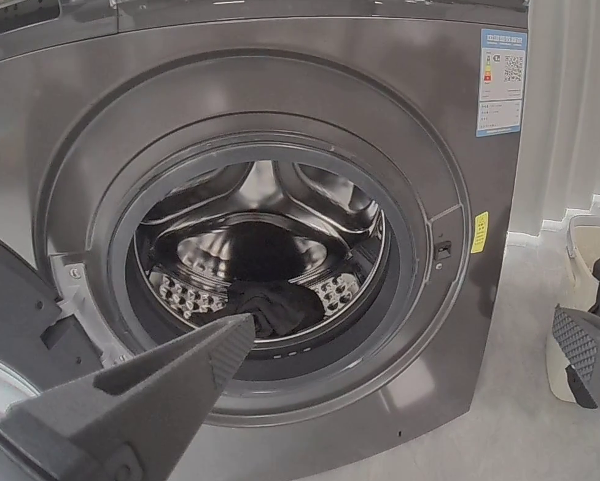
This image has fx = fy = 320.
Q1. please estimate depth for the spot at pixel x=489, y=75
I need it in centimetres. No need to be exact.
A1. Approx. 24 centimetres.

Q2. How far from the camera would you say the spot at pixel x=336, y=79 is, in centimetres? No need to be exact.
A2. Approx. 23 centimetres.

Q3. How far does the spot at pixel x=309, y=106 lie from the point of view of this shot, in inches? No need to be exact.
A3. Approx. 10 inches.

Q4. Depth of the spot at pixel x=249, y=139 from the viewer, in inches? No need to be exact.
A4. Approx. 10 inches.

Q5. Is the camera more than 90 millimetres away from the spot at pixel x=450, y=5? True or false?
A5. True.

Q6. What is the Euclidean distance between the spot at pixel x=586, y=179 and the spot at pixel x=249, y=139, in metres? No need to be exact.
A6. Approx. 1.42 metres.

